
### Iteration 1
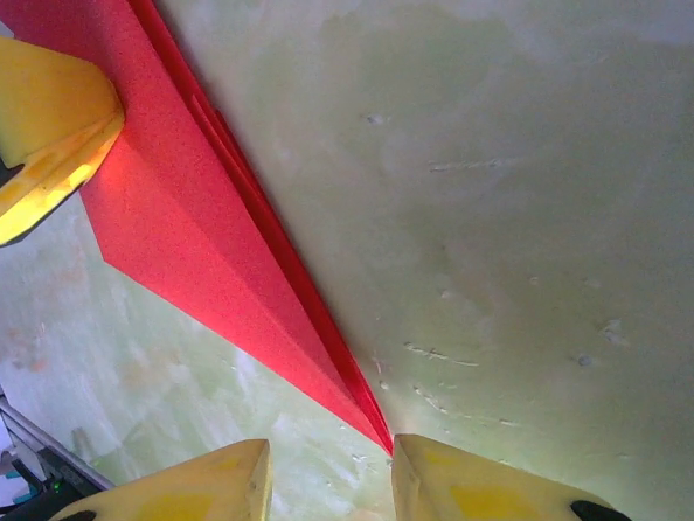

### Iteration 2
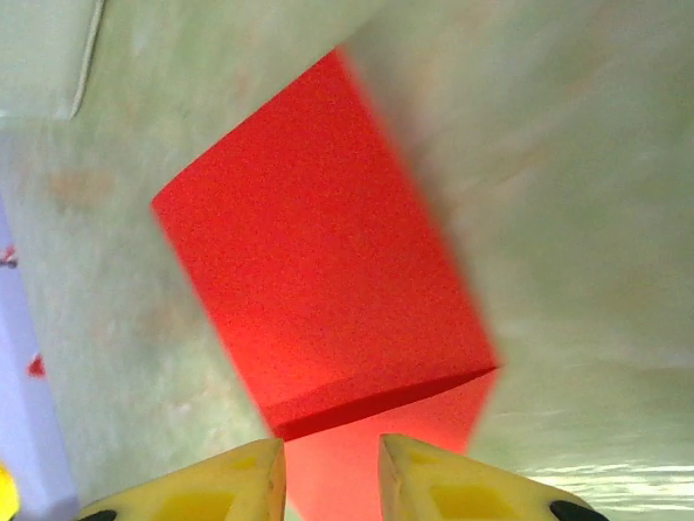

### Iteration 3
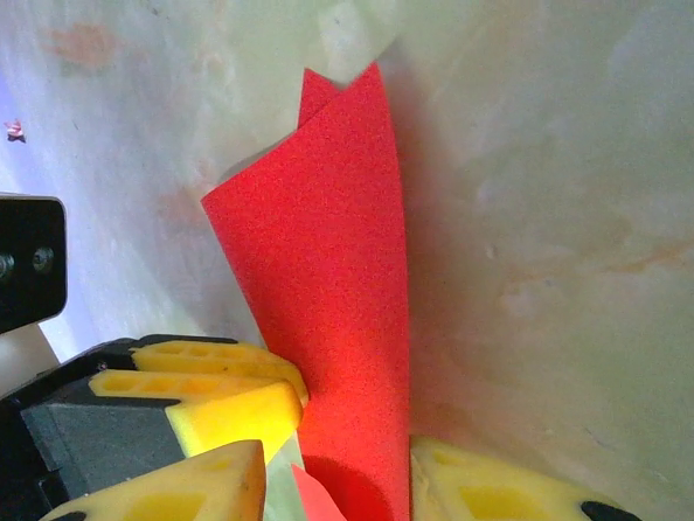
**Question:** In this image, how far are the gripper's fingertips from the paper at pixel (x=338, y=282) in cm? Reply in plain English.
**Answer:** Straight-line range from the fingertips to the paper at pixel (x=338, y=282): 4.5 cm.

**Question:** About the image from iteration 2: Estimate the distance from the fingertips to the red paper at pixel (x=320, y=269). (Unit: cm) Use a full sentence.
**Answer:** The distance separating the red paper at pixel (x=320, y=269) from the fingertips is 7.1 cm.

